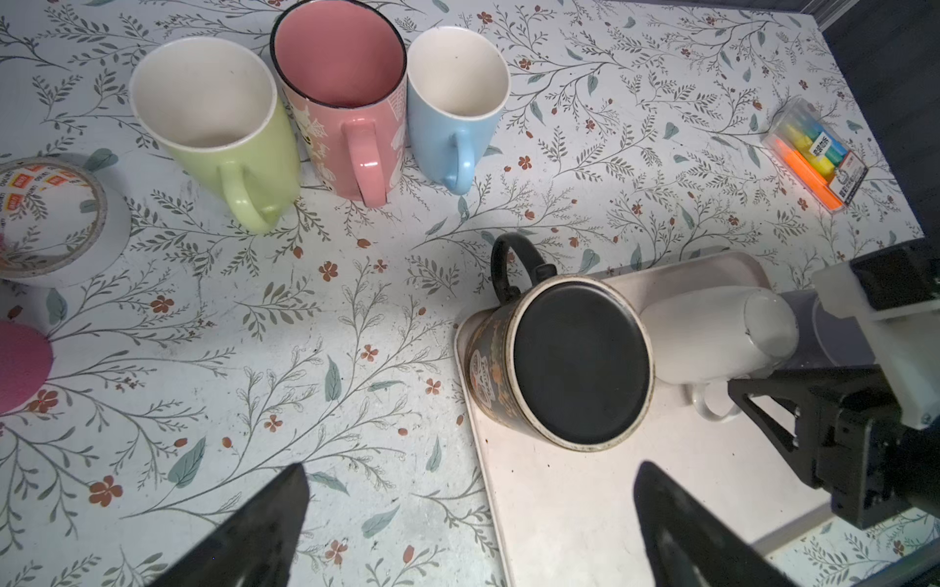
In OpenGL-style texture coordinates with v = 0 at the bottom of the image, which has the smaller v, the blue mug at [458, 70] or the black mug at [559, 355]?
the black mug
Which direction, right or left, do you sweep the black mug at [559, 355] to get it farther from the gripper, as the camera sees it?
right
Does the right half of the photo contain less or more of the green mug at [207, 104] than the left half?
less
True or false: from the camera, it is false that the black mug at [559, 355] is left of the pink mug at [338, 45]?
true
Would the green mug at [207, 104] get closer to the centre if the camera's view shifted left?
yes
